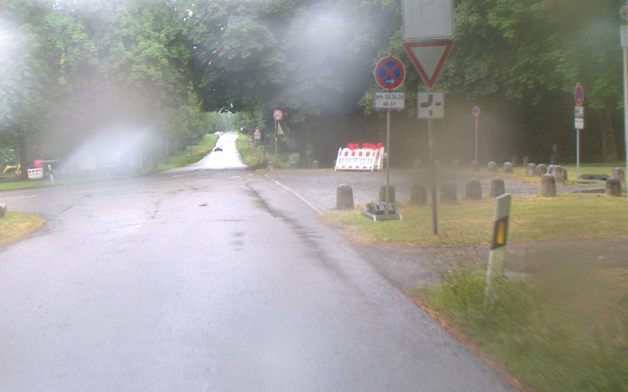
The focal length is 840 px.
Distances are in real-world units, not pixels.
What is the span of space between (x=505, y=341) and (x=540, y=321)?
391 millimetres

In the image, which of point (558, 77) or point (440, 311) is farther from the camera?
point (558, 77)

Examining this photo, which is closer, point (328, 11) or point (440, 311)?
point (440, 311)

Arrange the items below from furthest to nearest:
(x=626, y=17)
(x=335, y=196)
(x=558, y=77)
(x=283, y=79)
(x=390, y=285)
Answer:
(x=283, y=79) → (x=558, y=77) → (x=335, y=196) → (x=626, y=17) → (x=390, y=285)

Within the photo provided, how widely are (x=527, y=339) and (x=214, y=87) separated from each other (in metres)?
48.7

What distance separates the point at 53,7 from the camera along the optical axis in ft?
176

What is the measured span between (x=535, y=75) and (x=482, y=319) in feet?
128

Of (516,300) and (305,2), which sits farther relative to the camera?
(305,2)

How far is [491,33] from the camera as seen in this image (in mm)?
45896

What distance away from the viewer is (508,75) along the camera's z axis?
46020 millimetres

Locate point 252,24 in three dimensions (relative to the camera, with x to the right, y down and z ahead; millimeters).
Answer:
(-3602, -9604, 48757)

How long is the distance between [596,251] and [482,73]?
35.6 m

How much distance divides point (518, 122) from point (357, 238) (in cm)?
4422

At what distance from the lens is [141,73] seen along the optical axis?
48.6 metres

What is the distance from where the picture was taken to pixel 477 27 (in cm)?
4511

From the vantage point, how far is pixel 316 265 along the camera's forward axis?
1050cm

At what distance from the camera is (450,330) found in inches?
278

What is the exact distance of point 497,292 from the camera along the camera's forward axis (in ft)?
24.3

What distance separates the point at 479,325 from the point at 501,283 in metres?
0.72

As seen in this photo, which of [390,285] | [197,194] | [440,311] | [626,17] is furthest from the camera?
[197,194]

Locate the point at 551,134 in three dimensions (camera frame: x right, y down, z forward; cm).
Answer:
(1538, -386, 5572)

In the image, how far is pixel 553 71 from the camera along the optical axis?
43571 millimetres

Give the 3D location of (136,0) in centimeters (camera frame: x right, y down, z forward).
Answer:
(-1192, -1251, 5515)
